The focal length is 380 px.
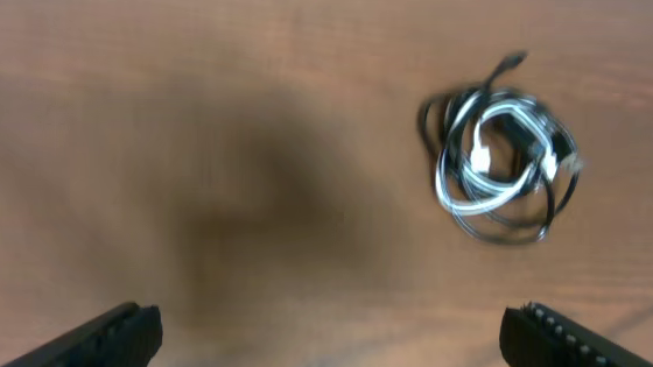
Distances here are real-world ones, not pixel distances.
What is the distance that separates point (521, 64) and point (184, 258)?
1.079ft

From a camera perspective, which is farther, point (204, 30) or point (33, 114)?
point (204, 30)

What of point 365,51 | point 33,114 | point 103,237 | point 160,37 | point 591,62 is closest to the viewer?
point 103,237

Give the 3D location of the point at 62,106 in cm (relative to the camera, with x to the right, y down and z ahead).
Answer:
(-17.9, -5.2, 26.0)

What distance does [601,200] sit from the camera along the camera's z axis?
30.4cm

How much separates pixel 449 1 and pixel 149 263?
1.119 feet

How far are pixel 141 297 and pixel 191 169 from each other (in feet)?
0.28

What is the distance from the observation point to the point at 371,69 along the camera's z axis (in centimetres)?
31.4

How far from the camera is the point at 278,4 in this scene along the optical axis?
0.32 m

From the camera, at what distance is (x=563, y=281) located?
272 mm

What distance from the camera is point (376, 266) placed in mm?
254

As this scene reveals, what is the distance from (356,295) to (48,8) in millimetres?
307

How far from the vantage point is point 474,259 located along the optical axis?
267 millimetres

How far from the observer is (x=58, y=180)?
0.24m

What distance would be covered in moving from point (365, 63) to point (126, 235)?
0.721 ft

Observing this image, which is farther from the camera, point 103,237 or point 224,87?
point 224,87

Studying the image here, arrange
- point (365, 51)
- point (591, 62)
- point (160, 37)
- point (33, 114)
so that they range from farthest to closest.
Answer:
point (591, 62) → point (365, 51) → point (160, 37) → point (33, 114)

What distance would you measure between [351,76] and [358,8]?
0.07 m

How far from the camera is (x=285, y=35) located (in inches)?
12.30

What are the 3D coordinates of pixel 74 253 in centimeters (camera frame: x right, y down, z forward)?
(-15.1, 4.2, 22.7)

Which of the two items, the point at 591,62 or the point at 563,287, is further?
the point at 591,62

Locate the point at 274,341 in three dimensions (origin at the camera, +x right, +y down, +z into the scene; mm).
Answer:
(-31, 96, 227)

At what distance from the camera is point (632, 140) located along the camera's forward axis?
335 millimetres
